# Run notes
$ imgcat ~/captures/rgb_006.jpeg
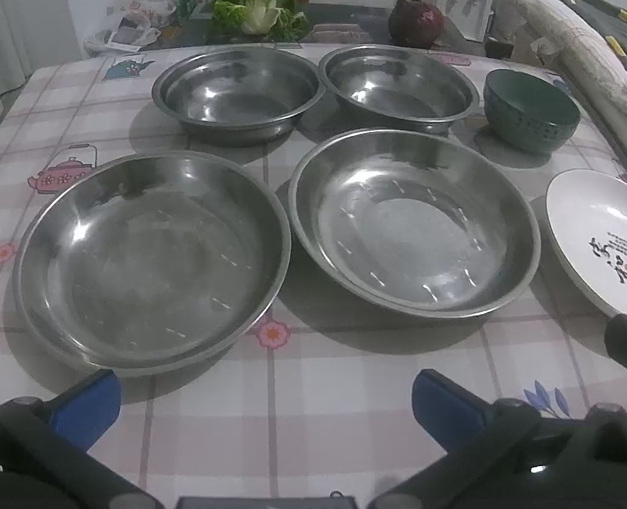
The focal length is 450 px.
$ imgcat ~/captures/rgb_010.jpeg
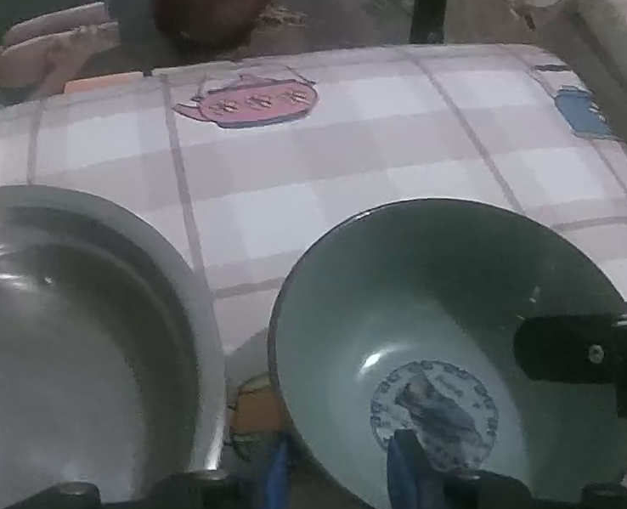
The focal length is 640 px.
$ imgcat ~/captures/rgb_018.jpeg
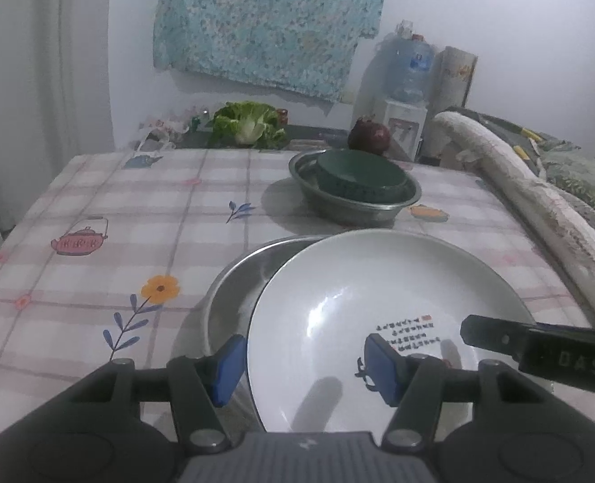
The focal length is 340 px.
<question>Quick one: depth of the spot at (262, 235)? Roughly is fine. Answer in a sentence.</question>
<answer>The spot at (262, 235) sits about 36 centimeters away.</answer>
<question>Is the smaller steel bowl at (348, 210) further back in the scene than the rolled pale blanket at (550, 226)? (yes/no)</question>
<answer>no</answer>
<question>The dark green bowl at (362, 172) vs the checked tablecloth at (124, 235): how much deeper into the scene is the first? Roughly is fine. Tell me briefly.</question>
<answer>About 6 centimeters.</answer>
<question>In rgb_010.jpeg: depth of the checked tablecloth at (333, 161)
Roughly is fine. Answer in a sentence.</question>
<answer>The camera is 30 centimeters from the checked tablecloth at (333, 161).</answer>
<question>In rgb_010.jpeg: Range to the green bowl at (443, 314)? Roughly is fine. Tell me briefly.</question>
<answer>About 19 centimeters.</answer>
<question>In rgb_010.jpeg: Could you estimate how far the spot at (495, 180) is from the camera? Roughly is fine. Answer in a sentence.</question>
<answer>That's 30 centimeters.</answer>
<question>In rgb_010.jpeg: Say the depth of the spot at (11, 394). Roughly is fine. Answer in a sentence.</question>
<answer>That's 21 centimeters.</answer>
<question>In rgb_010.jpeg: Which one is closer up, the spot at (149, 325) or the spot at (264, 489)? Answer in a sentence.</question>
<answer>That's the spot at (264, 489).</answer>
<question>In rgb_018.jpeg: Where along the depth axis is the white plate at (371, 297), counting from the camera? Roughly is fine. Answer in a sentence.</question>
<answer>It's roughly 20 centimeters from the lens.</answer>
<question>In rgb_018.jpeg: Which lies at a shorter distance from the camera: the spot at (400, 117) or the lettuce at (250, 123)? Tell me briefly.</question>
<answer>The lettuce at (250, 123), by the look of it.</answer>
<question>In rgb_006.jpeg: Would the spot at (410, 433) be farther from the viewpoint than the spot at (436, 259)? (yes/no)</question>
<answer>no</answer>
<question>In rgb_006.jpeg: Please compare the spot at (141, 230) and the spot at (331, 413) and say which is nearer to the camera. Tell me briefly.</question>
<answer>Going with the spot at (331, 413).</answer>
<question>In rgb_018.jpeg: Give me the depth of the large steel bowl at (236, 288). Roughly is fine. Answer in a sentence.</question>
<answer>That's 24 centimeters.</answer>
